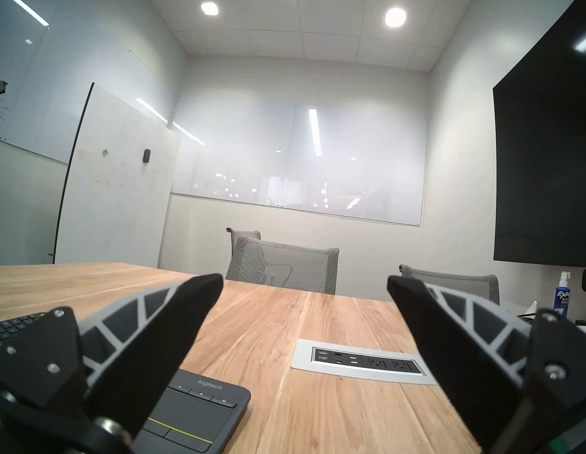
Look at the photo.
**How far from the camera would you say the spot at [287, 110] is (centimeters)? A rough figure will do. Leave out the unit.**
292

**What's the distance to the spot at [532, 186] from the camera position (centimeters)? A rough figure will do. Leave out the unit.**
95

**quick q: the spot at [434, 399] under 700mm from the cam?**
Yes.

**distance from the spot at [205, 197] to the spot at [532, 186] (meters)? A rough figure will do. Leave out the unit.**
2.88

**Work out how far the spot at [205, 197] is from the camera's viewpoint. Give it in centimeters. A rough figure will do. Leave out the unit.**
297

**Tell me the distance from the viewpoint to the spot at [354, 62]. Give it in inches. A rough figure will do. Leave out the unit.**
111

